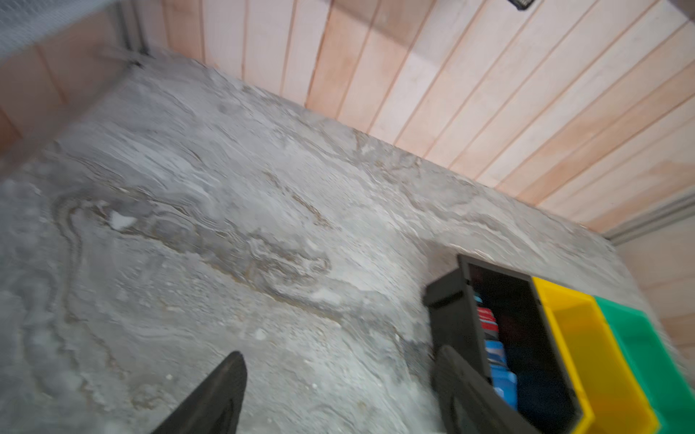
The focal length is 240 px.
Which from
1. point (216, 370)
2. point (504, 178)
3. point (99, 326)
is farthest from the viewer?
point (504, 178)

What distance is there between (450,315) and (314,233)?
0.19 meters

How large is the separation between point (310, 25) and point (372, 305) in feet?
1.33

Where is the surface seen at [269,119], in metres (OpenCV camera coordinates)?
(-0.118, -0.163, 0.408)

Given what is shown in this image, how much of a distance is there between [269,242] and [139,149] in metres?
0.19

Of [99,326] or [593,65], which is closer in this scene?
[99,326]

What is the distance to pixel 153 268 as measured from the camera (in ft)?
0.79

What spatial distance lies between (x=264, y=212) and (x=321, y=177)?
4.39 inches

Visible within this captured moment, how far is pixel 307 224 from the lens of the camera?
12.97 inches

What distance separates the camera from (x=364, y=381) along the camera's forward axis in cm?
25.8

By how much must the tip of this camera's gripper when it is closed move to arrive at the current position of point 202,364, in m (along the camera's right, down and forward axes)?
(-0.121, 0.066, 0.122)

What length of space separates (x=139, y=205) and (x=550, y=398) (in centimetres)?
48.6

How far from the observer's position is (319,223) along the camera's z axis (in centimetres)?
33.8

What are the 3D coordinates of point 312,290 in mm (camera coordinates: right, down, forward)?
(-32, 74, 286)

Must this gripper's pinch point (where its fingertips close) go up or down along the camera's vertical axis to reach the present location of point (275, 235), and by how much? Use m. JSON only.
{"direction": "up", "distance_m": 0.036}

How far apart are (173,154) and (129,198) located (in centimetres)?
7.5

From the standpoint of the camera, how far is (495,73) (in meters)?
0.42

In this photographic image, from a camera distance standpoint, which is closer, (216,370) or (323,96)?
(216,370)

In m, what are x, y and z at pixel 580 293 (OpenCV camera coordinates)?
(0.338, 0.092, 0.341)

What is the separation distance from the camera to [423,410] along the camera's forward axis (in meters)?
0.26

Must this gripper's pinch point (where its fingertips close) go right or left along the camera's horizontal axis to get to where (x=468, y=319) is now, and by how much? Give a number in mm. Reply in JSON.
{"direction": "right", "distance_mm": 138}

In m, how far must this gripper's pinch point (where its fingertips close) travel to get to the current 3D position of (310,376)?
0.18

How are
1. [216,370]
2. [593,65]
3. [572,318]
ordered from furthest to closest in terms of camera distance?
[593,65] > [572,318] > [216,370]

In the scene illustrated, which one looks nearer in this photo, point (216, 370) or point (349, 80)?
point (216, 370)

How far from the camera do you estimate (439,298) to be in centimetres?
30.3

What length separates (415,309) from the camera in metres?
0.32

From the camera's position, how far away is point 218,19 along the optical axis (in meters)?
0.38
